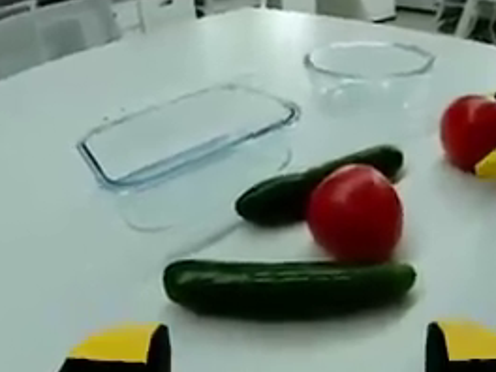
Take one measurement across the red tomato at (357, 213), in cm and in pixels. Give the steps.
True size ≈ 6.5 cm
Opposite edges: (307, 213), (403, 213)
Size in pixels = 403 - 307 = 96 px
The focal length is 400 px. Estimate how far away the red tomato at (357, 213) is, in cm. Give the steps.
Distance from the camera = focal length · true size / size in pixels = 400 · 6.5 / 96 = 27.1 cm
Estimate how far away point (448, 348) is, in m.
0.09
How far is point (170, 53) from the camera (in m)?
0.86
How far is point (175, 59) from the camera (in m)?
0.80
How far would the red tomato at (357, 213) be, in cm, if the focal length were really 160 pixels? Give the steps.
Distance from the camera = focal length · true size / size in pixels = 160 · 6.5 / 96 = 10.8 cm
